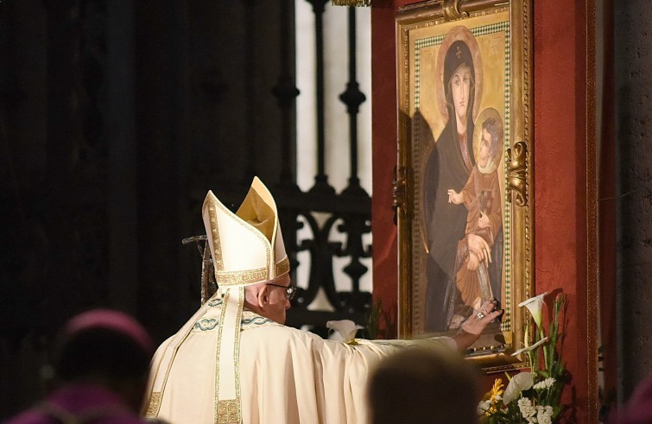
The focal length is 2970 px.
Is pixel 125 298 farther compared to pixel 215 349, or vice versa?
pixel 125 298

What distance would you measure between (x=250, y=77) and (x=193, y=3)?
0.89m

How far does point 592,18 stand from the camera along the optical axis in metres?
13.0

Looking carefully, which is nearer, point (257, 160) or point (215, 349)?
point (215, 349)

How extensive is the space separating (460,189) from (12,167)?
5.59 m

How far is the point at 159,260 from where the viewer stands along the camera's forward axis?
19284mm

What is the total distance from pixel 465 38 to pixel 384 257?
1715mm

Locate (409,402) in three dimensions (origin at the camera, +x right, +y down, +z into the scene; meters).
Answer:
(0.18, 0.41, 6.39)

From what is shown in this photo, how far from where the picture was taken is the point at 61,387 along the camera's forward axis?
265 inches

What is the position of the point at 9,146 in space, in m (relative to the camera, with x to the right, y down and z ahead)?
(-2.03, -0.42, 19.09)

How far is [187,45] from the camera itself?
19727mm

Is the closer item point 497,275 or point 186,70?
point 497,275

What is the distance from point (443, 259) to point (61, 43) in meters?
5.56

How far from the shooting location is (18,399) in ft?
60.8

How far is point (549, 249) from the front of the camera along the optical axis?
1322 cm

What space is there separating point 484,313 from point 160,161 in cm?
603

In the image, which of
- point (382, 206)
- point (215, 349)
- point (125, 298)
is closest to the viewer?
point (215, 349)

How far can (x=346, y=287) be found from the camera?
20655 mm

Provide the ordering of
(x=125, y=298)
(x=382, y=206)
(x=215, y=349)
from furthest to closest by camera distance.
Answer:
(x=125, y=298) > (x=382, y=206) > (x=215, y=349)

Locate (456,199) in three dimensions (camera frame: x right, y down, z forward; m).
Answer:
(0.63, -0.06, 14.29)

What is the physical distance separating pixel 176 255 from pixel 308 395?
665 centimetres

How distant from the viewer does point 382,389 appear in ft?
21.1

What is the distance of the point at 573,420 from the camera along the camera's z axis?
1304cm
